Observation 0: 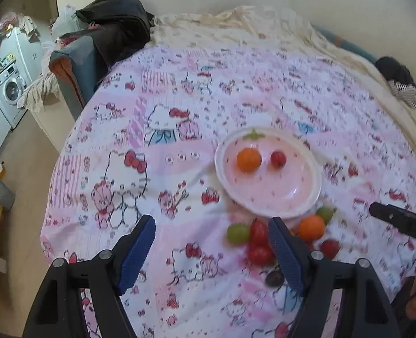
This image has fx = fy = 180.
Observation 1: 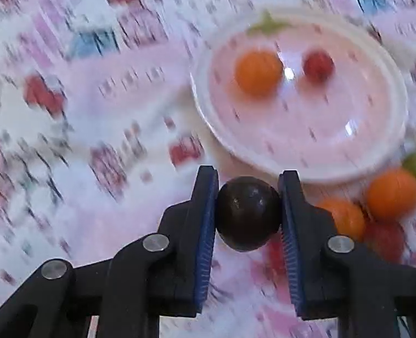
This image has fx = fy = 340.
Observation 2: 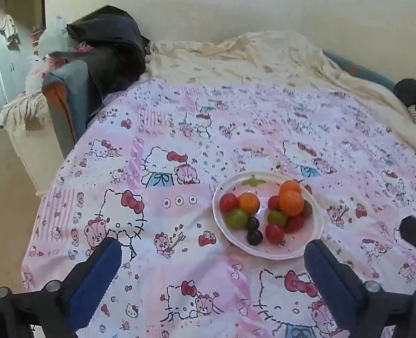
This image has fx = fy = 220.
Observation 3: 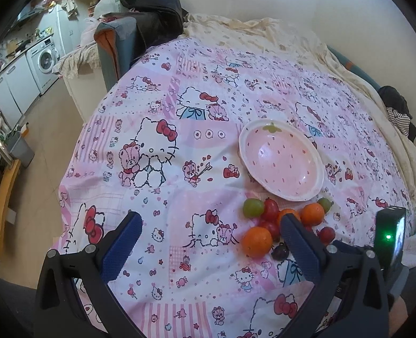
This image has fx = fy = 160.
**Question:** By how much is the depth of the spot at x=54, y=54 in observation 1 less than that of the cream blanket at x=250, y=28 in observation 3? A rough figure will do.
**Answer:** 645 mm

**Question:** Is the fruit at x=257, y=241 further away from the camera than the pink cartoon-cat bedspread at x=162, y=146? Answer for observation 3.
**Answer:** No

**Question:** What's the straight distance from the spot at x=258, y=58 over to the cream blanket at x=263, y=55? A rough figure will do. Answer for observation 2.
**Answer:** About 64 mm

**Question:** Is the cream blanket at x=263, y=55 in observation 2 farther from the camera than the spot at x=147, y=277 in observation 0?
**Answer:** Yes

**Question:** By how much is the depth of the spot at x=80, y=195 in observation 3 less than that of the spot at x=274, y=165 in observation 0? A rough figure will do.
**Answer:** 116 mm

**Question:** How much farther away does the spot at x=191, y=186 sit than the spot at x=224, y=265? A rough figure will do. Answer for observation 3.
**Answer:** About 61 mm

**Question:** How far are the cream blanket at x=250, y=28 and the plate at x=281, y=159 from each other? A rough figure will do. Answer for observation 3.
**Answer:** About 1293 mm

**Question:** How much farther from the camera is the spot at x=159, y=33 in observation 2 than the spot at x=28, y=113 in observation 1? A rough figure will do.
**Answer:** 1072 mm

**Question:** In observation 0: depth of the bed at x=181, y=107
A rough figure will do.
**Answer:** About 386 mm

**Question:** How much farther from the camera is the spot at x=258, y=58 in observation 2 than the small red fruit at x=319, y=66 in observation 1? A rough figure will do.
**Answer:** 968 mm

